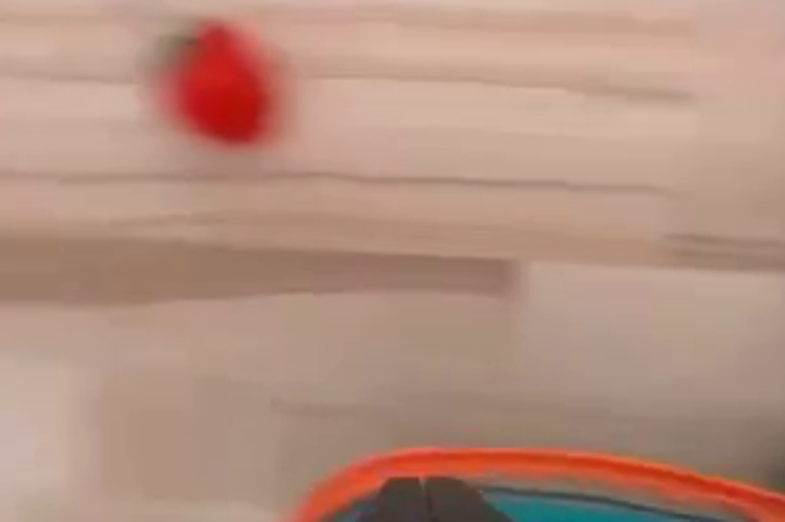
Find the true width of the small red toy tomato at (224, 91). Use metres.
About 0.04 m
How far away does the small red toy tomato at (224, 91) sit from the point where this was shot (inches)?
About 11 in
